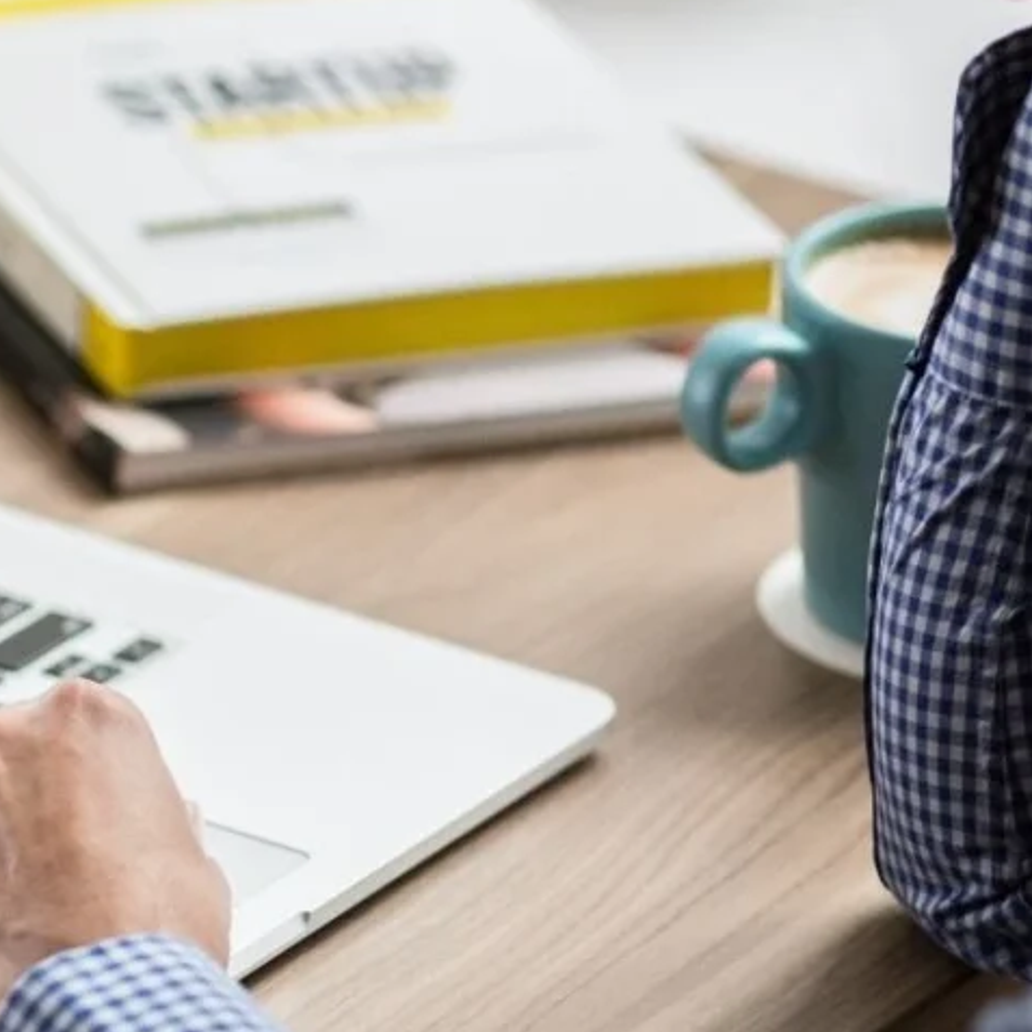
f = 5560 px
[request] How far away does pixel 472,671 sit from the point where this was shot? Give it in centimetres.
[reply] 149.2cm.
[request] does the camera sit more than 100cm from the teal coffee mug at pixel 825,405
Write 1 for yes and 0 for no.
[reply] 1
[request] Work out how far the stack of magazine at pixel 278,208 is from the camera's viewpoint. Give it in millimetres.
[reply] 1662mm.
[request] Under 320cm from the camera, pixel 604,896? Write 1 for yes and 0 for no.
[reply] 1
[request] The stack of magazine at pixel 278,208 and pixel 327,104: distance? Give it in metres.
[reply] 0.072m.
